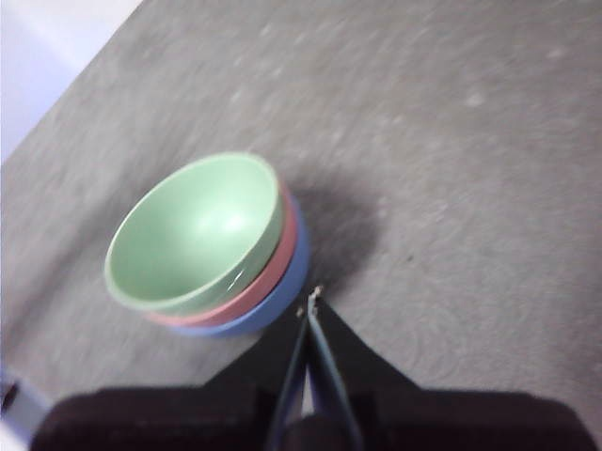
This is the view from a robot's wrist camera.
Seen from the wrist camera, the blue bowl @ column 285, row 291 is offset from the fingertips by 0.017 m to the left.
The gap between the jaw tips and the green bowl @ column 195, row 241 is about 0.291 m.
The forward offset of the blue bowl @ column 285, row 291 from the gripper's fingertips along the approach axis is 0.166 m.
